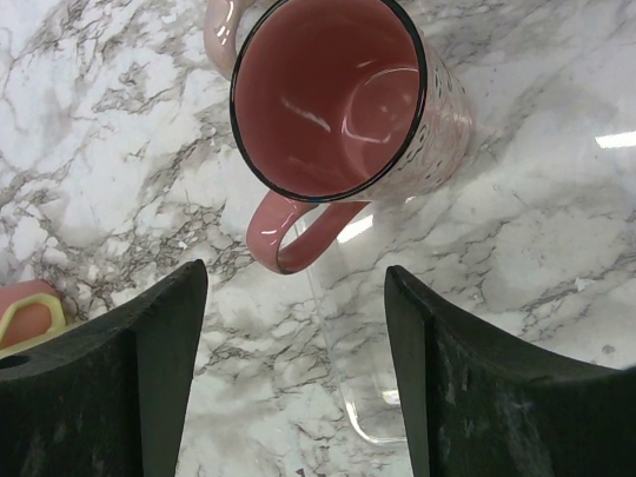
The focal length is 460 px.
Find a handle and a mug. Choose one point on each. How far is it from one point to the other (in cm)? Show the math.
Handle: at (230, 1), depth: about 21.9 cm
Mug: at (350, 114), depth: about 29.0 cm
Difference across the image: about 7.4 cm
Depth difference = 29.0 - 21.9 = 7.1 cm
Total distance = sqrt(difference across the image^2 + depth difference^2) = sqrt(7.4^2 + 7.1^2) = 10.3 cm
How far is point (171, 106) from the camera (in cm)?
36.9
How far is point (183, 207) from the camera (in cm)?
37.1
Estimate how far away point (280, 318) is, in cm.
33.8
